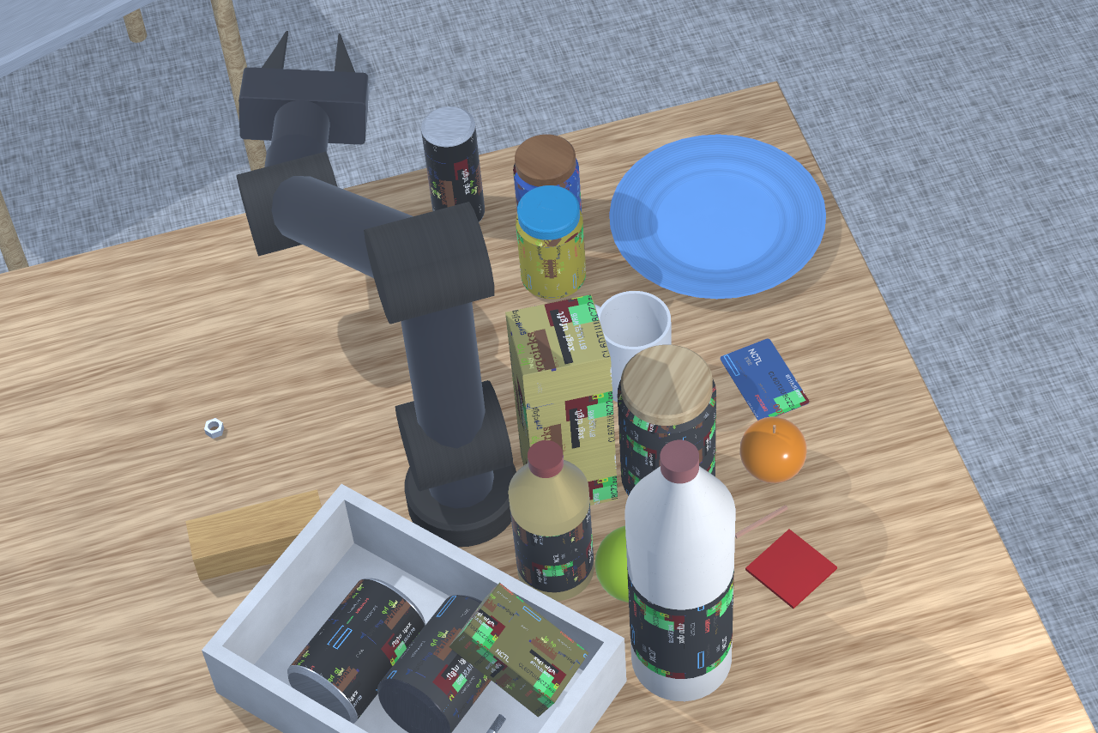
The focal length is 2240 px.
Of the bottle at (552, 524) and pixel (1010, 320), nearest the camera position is the bottle at (552, 524).
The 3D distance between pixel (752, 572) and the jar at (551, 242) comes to 0.4m.
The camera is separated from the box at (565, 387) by 1.9m.
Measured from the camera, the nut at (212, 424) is 2.1m away.
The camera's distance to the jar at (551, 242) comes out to 2.1m.
